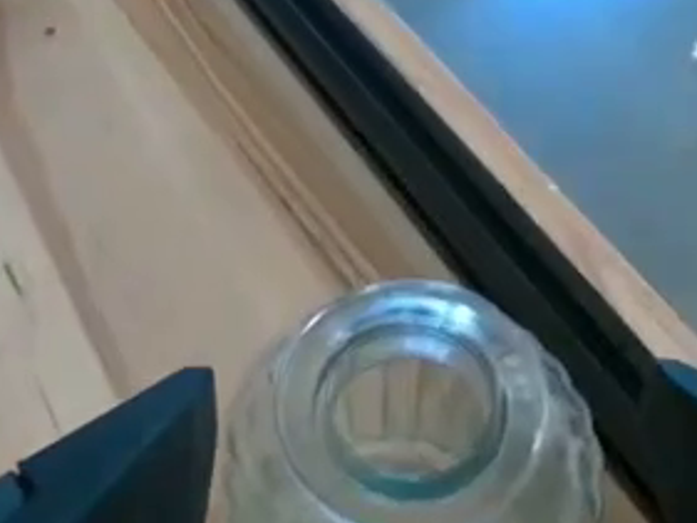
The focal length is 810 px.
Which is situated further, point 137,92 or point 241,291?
point 137,92

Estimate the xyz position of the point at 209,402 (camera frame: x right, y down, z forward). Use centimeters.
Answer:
(-1.7, 1.8, 10.0)

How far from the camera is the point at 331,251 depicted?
23.2 cm

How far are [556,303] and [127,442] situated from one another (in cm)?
14.7

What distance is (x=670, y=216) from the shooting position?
1294 millimetres

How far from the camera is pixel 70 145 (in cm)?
25.7

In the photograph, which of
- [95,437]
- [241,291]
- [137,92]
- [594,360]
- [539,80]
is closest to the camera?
[95,437]

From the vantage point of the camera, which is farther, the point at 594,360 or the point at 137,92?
the point at 137,92

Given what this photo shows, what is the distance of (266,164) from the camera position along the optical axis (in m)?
0.25

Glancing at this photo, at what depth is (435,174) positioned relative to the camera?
232mm

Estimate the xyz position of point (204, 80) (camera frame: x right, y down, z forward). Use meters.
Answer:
(-0.049, -0.061, 0.272)

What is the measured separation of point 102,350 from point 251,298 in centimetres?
4.2

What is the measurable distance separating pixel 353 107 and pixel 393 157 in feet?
0.08

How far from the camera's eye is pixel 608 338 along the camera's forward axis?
199mm

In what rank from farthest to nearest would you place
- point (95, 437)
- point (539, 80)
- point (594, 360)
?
point (539, 80), point (594, 360), point (95, 437)

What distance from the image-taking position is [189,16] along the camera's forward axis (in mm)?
291

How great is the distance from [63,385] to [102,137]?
8.7 centimetres

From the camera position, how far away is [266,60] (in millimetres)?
277

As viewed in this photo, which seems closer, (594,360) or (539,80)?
(594,360)

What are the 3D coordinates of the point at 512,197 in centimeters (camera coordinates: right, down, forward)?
(4.5, -1.8, 22.0)

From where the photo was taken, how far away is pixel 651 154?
1.36m

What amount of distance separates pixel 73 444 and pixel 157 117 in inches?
7.81

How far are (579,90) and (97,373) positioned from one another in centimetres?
136.4
